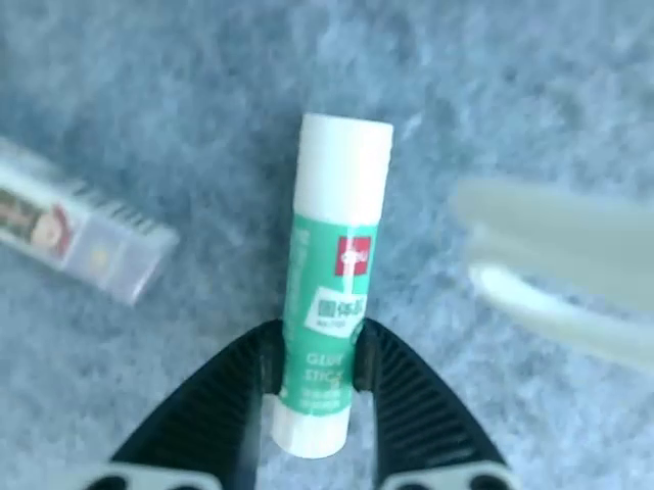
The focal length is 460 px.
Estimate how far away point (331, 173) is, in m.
0.095
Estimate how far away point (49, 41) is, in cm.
10.1
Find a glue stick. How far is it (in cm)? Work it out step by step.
Pixel: (341, 276)
Edges: (287, 282), (367, 293)
Size in pixels = √((367 - 287)² + (293 - 282)²) = 81 px
Physical size ≈ 1.9 cm
Distance = focal length · physical size / size in pixels = 460 · 1.9 / 81 = 10.8 cm
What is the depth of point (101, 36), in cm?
10.1
